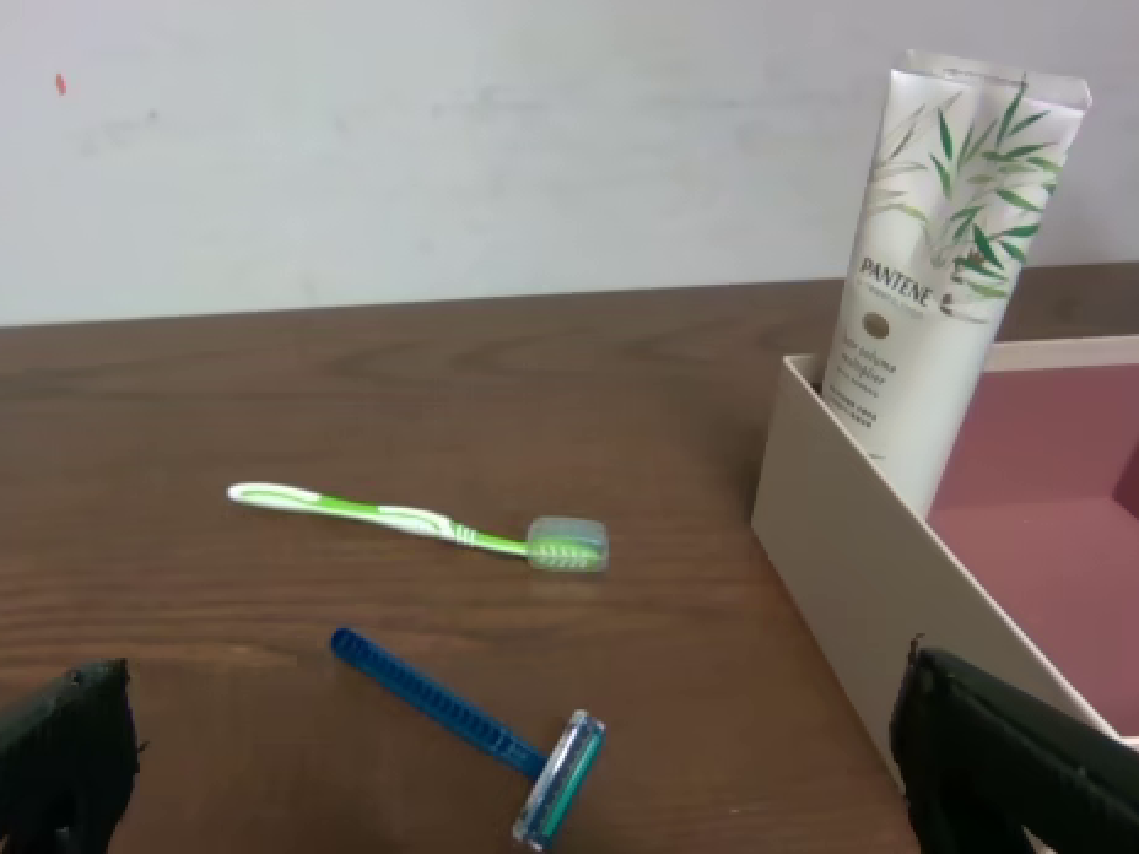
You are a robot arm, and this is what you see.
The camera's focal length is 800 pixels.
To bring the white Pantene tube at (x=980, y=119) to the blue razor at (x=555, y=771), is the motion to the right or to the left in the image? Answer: left
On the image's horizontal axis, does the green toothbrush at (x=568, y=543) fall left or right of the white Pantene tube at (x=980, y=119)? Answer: left
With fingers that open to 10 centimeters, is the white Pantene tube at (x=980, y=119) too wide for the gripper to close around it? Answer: no
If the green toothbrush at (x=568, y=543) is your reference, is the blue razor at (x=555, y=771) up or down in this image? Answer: down
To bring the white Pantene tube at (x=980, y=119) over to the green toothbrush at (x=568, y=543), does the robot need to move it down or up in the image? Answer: down
